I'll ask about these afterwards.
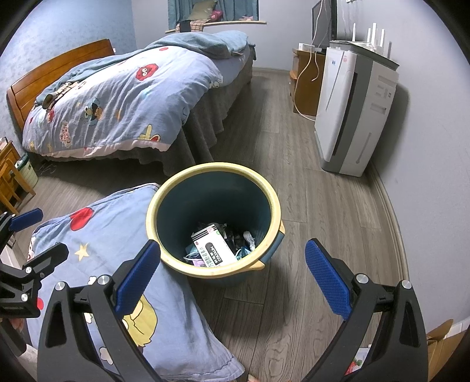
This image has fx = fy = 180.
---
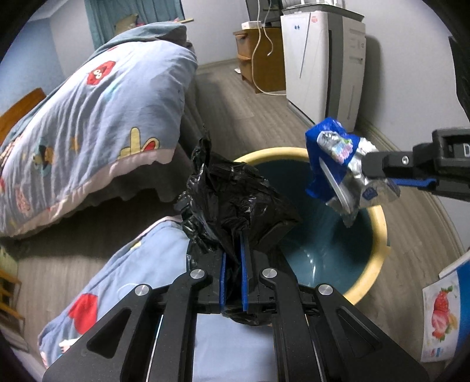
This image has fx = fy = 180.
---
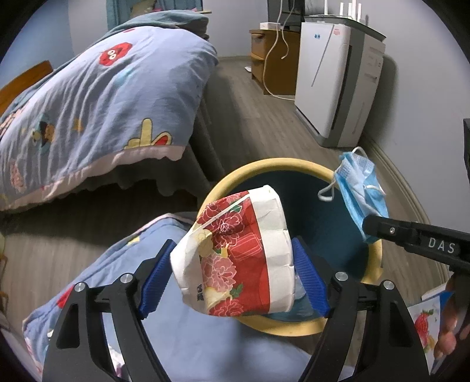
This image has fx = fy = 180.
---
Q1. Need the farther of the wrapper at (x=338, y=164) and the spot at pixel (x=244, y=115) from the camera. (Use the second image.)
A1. spot at pixel (x=244, y=115)

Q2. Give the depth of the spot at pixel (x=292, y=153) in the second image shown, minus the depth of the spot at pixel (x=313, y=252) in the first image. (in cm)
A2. 18.3

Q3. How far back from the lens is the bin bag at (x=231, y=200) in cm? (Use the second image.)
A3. 12.1

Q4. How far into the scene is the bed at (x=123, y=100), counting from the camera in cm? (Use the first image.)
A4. 44.5

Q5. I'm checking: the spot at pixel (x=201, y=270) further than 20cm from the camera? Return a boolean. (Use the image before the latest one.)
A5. False

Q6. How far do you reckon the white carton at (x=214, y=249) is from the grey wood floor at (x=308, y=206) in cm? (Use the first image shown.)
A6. 41.7

